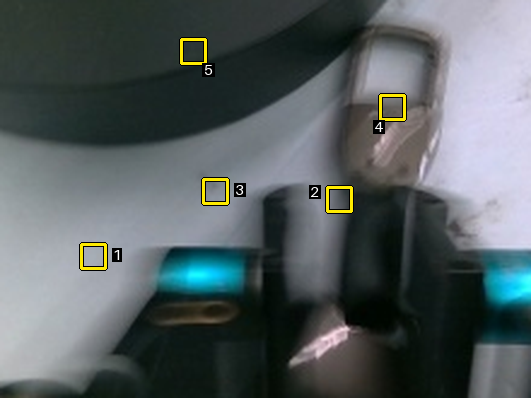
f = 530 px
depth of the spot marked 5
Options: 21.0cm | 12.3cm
12.3cm

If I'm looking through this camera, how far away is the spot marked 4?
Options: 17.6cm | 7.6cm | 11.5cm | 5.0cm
11.5cm

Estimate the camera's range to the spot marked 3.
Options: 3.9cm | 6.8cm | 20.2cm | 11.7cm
11.7cm

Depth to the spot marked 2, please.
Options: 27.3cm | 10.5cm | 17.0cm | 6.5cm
10.5cm

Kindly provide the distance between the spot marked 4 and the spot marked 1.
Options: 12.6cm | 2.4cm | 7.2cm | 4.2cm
7.2cm

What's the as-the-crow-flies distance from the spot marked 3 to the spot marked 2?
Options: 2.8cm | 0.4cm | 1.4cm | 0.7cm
2.8cm

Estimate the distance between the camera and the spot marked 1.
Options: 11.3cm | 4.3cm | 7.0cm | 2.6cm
11.3cm

